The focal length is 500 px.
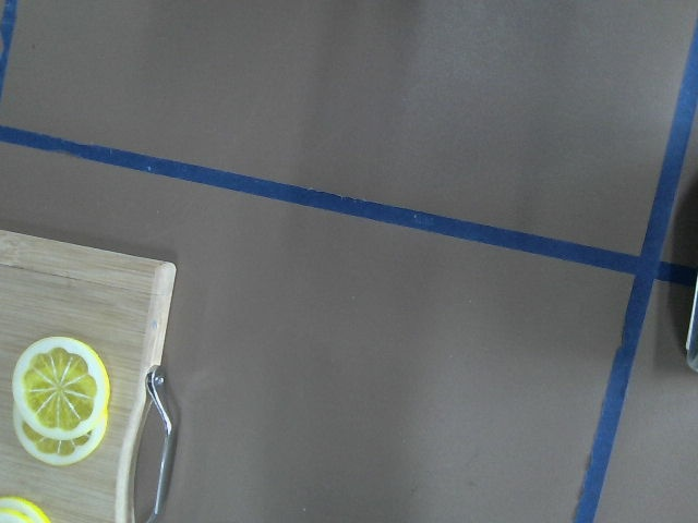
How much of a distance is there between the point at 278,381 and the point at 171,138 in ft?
0.510

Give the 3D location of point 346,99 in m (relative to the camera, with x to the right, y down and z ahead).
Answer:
(-0.002, -0.090, 0.283)

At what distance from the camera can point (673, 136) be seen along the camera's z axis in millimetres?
261

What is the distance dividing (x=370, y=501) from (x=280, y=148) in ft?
0.680

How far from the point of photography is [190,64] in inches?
11.60

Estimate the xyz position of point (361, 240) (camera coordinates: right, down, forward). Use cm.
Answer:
(0.6, -1.1, 28.3)

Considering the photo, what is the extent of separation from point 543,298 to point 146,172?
23.7 centimetres

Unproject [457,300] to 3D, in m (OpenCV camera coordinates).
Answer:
(0.059, 0.022, 0.277)

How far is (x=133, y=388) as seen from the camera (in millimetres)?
284

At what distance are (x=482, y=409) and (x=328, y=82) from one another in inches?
7.91

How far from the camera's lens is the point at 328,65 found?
28.4 centimetres

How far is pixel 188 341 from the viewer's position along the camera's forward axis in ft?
0.974

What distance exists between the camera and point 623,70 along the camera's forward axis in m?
0.263

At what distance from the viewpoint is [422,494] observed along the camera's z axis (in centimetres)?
28.1

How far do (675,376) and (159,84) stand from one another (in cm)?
32.9

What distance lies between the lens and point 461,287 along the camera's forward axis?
0.908ft

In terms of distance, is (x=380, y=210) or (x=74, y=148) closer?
(x=380, y=210)

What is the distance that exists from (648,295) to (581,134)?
9.2cm

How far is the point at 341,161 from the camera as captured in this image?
284 mm

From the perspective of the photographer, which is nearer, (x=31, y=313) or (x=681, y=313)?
(x=681, y=313)

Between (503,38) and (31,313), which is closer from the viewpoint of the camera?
(503,38)
